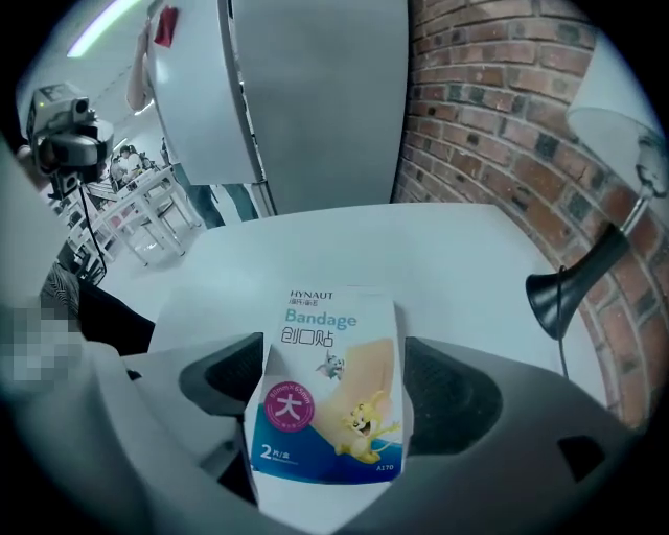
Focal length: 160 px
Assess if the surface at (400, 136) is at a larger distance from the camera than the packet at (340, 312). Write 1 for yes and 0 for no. 1
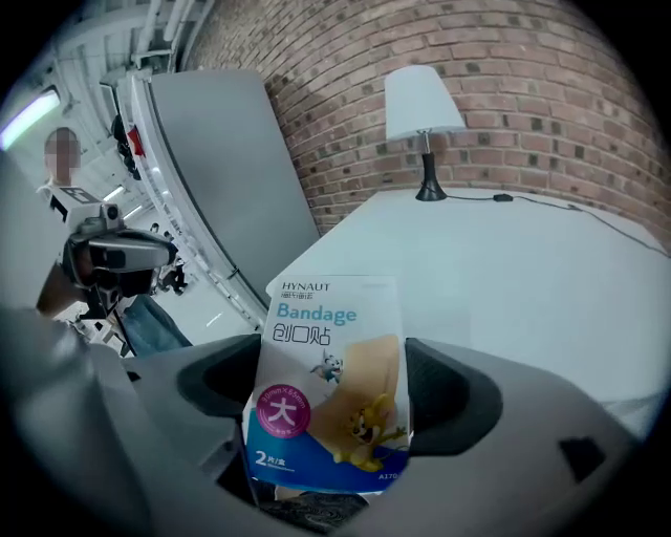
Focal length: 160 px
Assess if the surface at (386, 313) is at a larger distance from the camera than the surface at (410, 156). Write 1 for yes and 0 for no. 0
